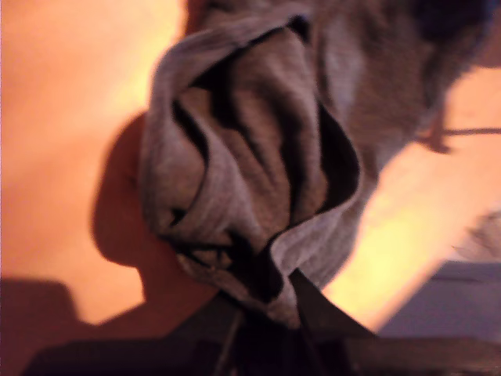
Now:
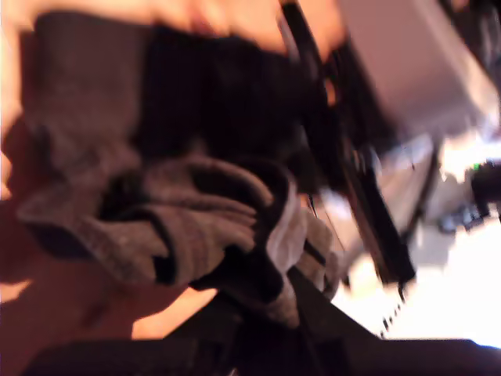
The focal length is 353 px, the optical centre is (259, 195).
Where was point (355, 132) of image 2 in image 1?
out of view
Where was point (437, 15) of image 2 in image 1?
out of view
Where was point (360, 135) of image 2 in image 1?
out of view
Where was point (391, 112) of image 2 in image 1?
out of view
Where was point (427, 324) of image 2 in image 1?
out of view
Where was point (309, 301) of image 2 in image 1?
on the gripper
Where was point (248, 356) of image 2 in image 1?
on the gripper
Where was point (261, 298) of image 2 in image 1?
on the gripper
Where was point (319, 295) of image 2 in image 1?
on the gripper
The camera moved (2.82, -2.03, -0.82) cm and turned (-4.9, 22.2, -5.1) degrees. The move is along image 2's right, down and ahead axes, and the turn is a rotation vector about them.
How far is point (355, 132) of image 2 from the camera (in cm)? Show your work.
In image 1: out of view, so can't triangulate
Estimated depth ≈ 16.6 cm
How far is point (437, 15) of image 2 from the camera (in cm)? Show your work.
In image 1: out of view, so can't triangulate
Estimated depth ≈ 10.7 cm
